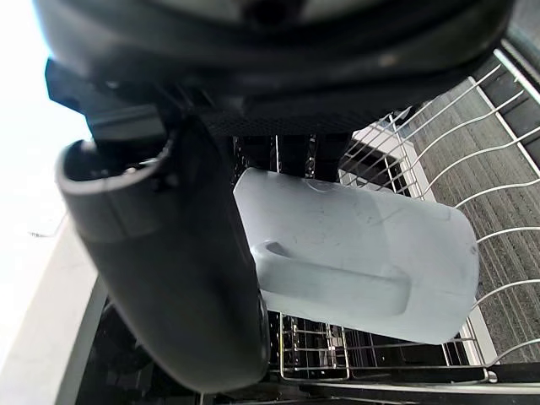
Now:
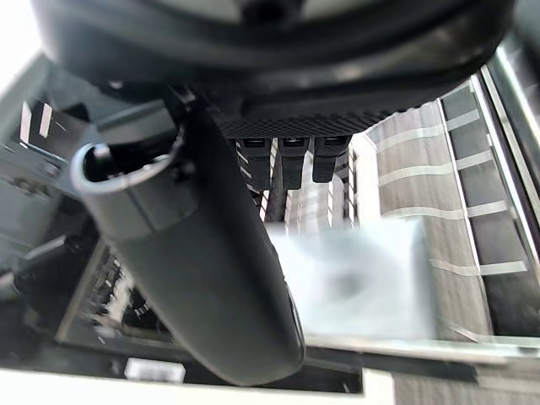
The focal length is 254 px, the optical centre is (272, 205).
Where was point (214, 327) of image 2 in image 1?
on the gripper
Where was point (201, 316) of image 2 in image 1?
on the gripper
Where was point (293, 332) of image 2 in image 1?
on the gripper
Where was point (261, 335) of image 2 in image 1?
on the gripper
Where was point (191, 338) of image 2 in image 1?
on the gripper
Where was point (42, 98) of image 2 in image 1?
hidden
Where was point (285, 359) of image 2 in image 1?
on the gripper
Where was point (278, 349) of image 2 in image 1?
on the gripper
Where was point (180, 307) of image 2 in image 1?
on the gripper
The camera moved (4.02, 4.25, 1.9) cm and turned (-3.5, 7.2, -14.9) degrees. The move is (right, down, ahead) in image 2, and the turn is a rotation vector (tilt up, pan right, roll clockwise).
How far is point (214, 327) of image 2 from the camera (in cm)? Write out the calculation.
In image 1: it moves with the camera, so can't triangulate
Estimated depth ≈ 6.3 cm
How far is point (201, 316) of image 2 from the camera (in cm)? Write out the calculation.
In image 1: it moves with the camera, so can't triangulate
Estimated depth ≈ 6.0 cm
